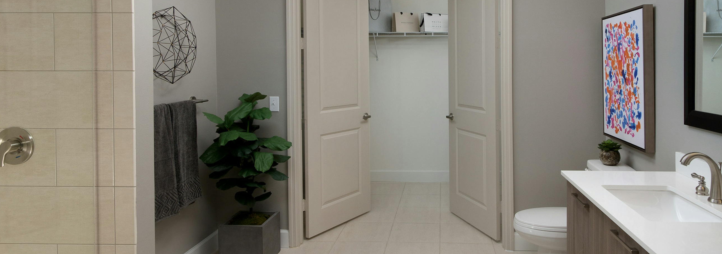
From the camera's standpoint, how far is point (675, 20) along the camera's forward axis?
1.89m

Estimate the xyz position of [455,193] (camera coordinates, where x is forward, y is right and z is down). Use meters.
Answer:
(3.66, 0.78, 0.53)

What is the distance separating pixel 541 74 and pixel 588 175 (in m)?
1.05

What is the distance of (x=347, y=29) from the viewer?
3.38 metres

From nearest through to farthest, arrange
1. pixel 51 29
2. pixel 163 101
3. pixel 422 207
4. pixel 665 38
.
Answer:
pixel 51 29 < pixel 665 38 < pixel 163 101 < pixel 422 207

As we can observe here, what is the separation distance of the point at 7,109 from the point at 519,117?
2.49m

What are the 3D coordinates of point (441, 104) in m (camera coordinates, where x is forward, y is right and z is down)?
(4.82, 0.88, -0.25)

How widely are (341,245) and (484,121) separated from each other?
1.28 meters

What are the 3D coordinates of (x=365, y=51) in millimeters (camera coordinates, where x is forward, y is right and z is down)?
(3549, 46, -587)

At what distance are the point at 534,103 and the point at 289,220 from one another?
1776 millimetres

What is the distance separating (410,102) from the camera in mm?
4857

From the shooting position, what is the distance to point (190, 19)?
274 cm

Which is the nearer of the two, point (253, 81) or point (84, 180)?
point (84, 180)

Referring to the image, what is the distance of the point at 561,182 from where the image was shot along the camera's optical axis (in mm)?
2865

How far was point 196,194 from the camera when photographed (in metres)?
2.67

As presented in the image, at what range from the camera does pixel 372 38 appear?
476 cm

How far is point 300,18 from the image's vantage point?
3035 millimetres

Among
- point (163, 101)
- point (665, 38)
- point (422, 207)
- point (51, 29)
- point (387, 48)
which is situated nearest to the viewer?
point (51, 29)

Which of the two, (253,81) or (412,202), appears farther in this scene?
(412,202)

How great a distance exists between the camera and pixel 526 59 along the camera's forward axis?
9.23 feet

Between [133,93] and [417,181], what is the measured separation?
3734mm

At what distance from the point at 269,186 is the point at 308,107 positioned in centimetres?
59

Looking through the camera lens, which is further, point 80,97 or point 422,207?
point 422,207
